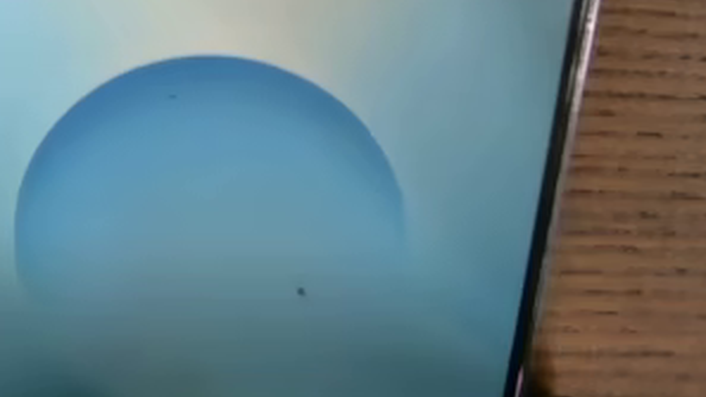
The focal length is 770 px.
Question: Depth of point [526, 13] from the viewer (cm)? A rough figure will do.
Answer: 8 centimeters

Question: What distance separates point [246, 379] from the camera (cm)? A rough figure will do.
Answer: 9 centimeters

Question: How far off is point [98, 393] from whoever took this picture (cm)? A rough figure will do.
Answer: 8 centimeters

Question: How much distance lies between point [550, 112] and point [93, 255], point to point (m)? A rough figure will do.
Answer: 0.05 meters

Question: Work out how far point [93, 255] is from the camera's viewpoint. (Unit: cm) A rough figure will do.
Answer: 8 centimeters

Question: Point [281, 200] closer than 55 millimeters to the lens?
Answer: No

